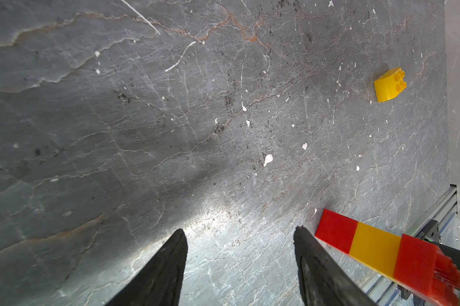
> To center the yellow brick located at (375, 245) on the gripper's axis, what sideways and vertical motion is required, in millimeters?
right 118; down 58
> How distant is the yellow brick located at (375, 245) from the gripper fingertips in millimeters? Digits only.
137
